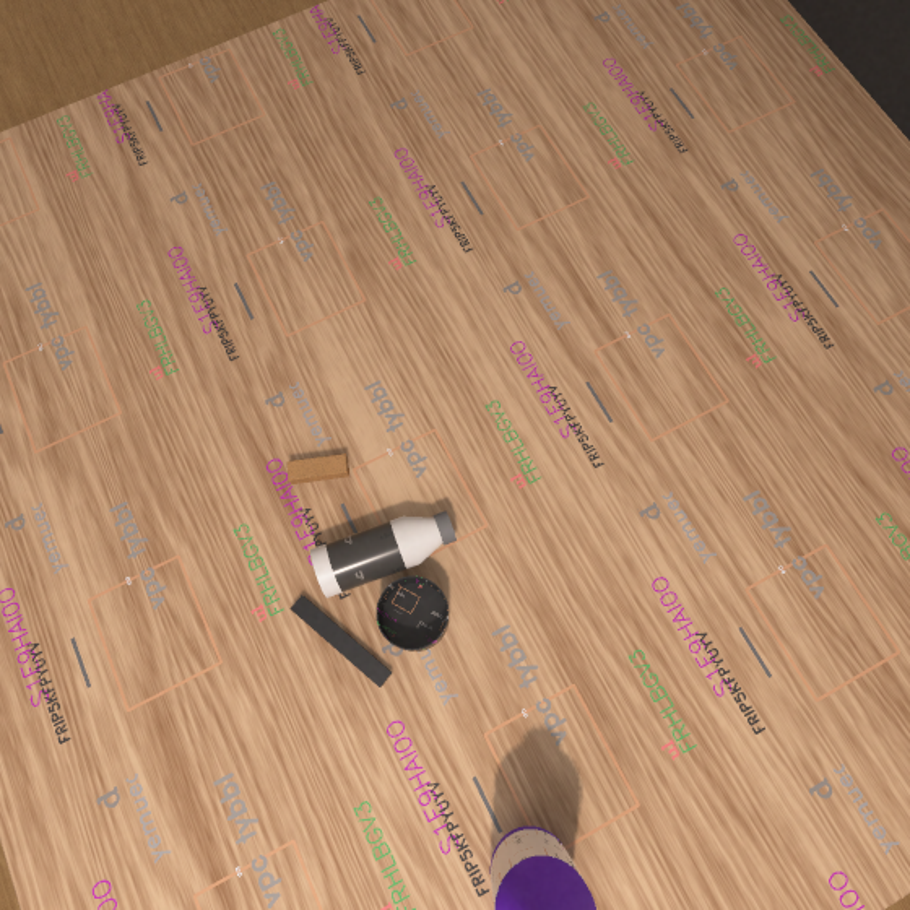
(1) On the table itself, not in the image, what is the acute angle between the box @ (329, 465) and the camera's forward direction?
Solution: approximately 85°
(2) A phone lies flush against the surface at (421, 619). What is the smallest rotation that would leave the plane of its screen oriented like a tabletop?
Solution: approximately 0°
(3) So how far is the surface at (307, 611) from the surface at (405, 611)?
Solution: approximately 9.0 cm
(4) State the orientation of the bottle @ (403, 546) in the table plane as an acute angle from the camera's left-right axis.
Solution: approximately 20°
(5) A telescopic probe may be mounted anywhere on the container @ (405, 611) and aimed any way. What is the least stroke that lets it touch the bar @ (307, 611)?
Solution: approximately 2.0 cm
